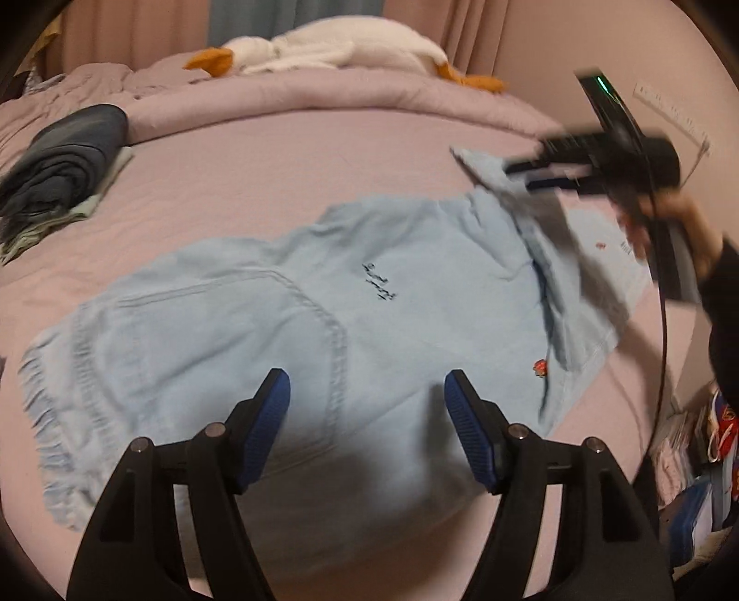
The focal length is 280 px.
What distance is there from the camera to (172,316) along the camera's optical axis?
13.3cm

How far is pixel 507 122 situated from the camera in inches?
22.05

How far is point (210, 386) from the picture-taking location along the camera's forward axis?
116 mm

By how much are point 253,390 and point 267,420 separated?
0.126 feet

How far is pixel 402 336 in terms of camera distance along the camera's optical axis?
16.1cm

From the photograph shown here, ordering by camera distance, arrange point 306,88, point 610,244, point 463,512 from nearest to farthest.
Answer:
point 463,512 → point 610,244 → point 306,88

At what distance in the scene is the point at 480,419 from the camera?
0.265 ft

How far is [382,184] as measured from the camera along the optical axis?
0.913ft

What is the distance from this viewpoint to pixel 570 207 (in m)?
0.34

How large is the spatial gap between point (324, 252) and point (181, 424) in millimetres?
136

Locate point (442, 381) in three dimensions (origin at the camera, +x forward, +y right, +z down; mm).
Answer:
(147, 38, 44)

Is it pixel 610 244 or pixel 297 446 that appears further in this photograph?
pixel 610 244

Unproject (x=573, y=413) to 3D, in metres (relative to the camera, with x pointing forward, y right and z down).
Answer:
(0.143, 0.135, 0.076)

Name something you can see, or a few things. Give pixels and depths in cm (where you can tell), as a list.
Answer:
- dark folded garment (69, 166)
- pink bed (277, 161): 28.8 cm
- light blue pants (295, 323): 14.5 cm

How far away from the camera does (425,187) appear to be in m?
0.29

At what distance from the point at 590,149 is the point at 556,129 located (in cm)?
76.5

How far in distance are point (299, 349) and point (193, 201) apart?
0.20m

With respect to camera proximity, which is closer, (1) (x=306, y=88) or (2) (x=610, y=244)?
(2) (x=610, y=244)
